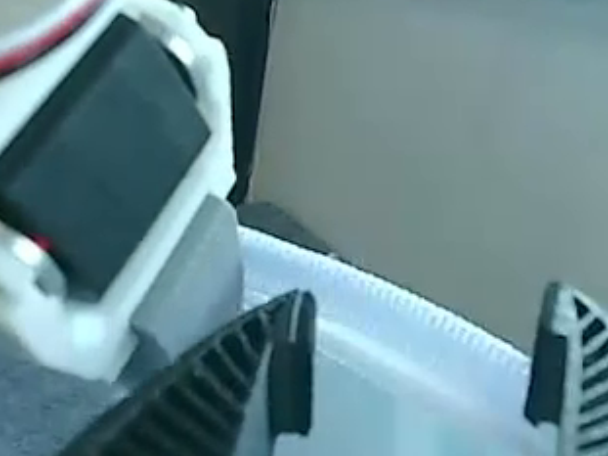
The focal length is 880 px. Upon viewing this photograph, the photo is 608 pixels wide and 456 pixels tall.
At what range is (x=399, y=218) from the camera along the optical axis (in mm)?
644

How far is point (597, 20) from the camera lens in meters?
0.49

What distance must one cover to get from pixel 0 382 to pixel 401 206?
0.30m

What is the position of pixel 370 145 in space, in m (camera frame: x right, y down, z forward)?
(0.050, -0.062, 0.663)

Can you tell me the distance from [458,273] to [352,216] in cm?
11.3

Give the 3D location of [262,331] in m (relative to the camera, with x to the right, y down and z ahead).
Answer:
(-0.005, 0.014, 0.121)

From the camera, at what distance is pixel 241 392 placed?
0.11m

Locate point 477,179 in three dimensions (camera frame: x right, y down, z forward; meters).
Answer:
(0.116, -0.032, 0.583)

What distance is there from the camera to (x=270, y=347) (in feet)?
0.39

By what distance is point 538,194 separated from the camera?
0.55 metres

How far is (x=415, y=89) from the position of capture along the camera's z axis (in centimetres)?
62.1

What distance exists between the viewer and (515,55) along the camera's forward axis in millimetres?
546

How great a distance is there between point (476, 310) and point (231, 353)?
49.5 cm

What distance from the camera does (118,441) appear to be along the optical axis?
0.10 meters

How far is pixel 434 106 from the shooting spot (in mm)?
607
